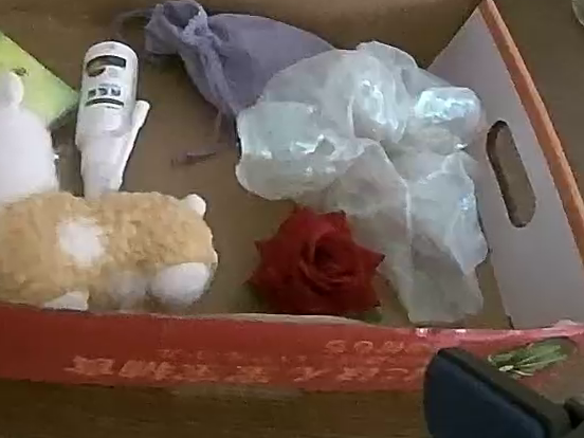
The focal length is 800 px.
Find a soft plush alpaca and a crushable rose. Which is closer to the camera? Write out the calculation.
Soft plush alpaca: at (25, 241), depth: about 28.8 cm
Crushable rose: at (314, 270), depth: about 34.1 cm
Depths: 28.8 < 34.1
Closer to the camera: soft plush alpaca
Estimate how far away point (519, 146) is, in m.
0.402
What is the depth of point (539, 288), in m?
0.369
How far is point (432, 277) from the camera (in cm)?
36.5
